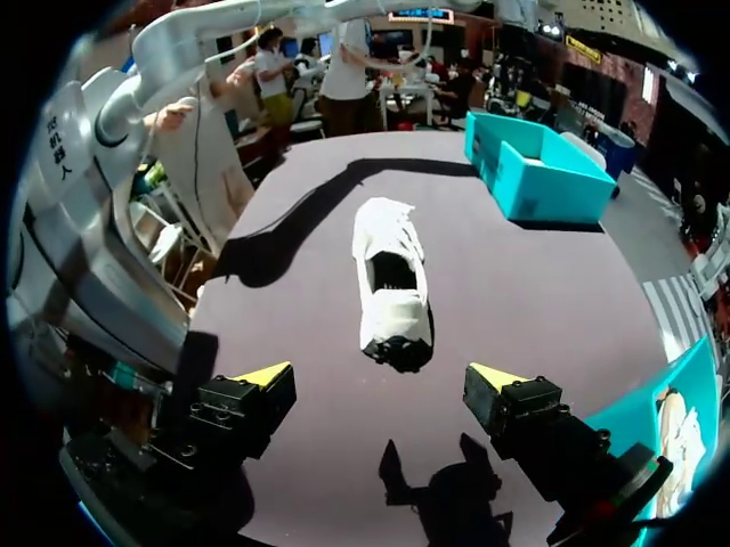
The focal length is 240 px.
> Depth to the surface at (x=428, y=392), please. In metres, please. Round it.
Depth: 0.27 m.
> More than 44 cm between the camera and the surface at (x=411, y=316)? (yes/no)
No
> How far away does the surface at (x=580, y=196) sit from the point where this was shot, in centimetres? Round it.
37 cm from the camera.
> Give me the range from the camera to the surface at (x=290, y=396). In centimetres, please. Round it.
It's about 11 cm away.
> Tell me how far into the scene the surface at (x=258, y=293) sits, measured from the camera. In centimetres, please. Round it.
Roughly 38 cm from the viewpoint.
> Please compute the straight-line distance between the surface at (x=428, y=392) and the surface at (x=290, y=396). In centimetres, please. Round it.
About 21 cm.
